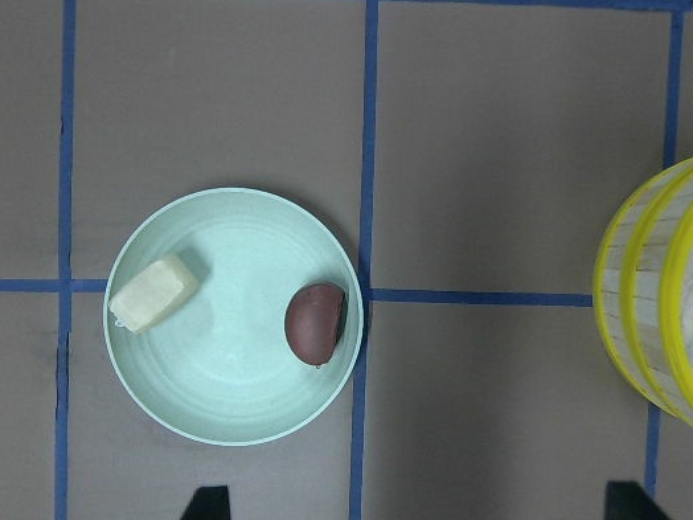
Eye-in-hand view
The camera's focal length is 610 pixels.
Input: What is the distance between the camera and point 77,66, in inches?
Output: That's 19.9 inches.
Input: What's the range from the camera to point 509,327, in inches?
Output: That's 19.5 inches.
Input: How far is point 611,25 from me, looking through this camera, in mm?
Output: It's 490 millimetres away.
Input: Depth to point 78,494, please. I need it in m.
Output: Around 0.507 metres.
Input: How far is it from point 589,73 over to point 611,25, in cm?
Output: About 4.2 centimetres, straight-line.
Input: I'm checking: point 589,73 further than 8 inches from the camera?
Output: yes
